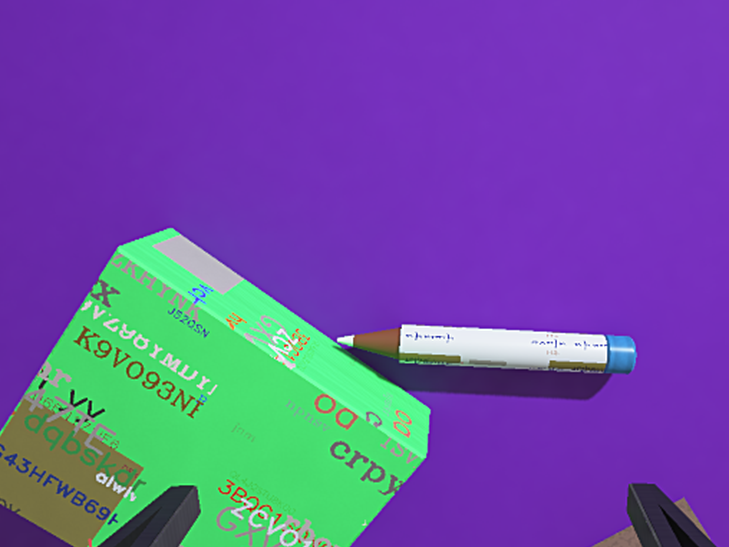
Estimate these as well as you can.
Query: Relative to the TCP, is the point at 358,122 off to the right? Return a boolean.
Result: False
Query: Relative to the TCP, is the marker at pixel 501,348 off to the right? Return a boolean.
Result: True
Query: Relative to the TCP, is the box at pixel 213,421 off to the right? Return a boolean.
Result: False
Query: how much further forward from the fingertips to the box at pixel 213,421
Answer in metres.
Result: 0.048 m ahead.
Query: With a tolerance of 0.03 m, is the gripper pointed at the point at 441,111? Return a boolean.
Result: False
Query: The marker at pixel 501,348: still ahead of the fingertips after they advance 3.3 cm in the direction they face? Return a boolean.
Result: True
